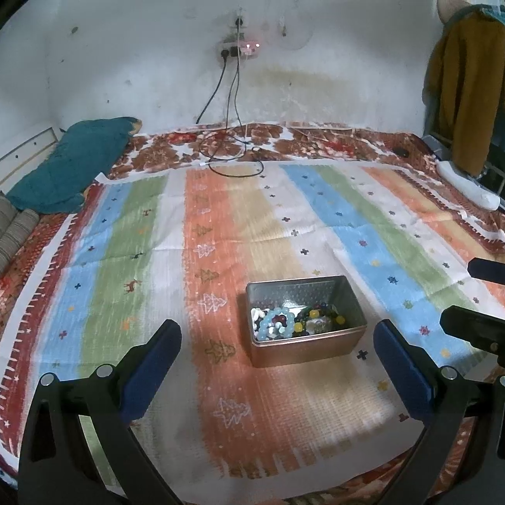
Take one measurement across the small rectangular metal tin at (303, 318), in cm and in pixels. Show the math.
Real span ~ 11.2 cm
Edges: (300, 279), (307, 362)
Span in the image = sqrt((307 - 300)**2 + (362 - 279)**2) = 83 px
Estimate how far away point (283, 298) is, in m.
0.337
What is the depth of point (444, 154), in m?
1.019
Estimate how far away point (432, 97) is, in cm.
96.3
